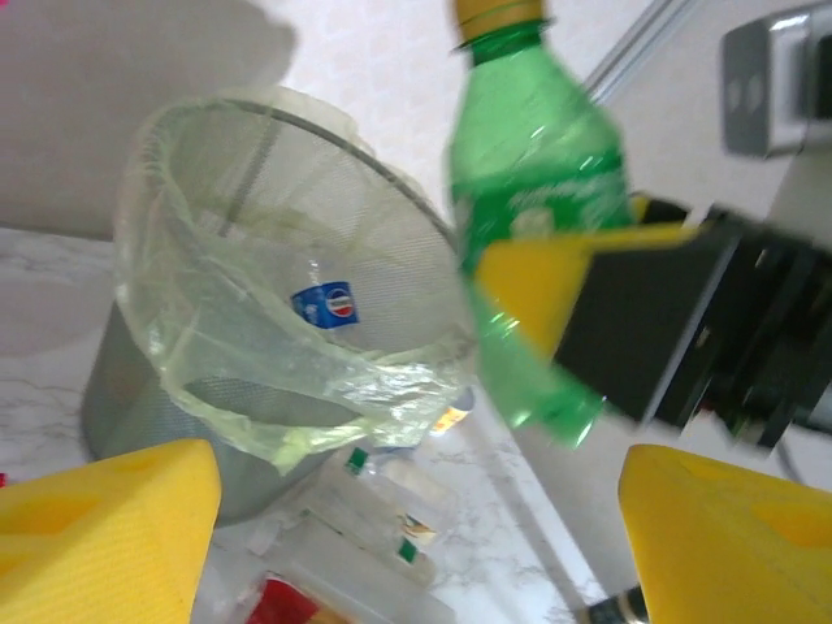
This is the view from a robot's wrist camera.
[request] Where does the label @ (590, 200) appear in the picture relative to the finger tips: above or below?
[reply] above
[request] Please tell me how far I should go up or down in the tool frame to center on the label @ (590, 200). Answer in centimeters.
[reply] 2.5 up
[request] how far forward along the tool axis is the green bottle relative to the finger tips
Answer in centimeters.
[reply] 9.1
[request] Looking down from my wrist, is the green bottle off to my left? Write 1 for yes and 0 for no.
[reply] 0
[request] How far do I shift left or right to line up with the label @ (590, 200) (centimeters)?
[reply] 5.2 right
